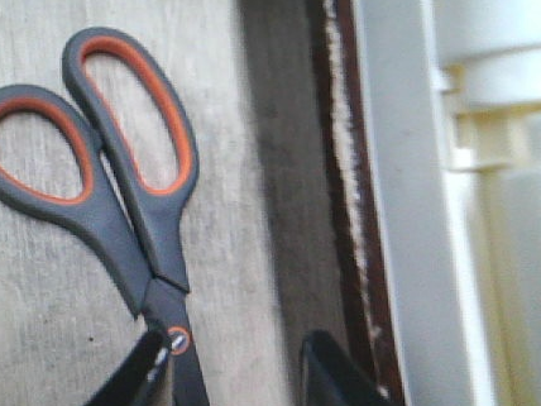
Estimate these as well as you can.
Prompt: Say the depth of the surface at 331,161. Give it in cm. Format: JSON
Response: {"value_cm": 19.3}

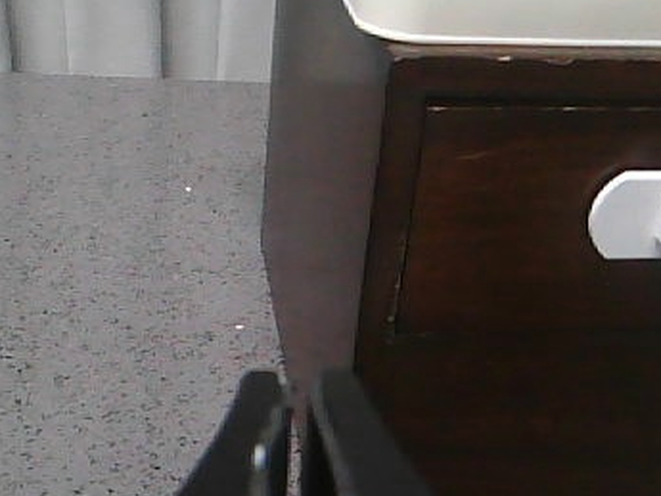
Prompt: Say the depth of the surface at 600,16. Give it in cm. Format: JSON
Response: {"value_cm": 26.6}

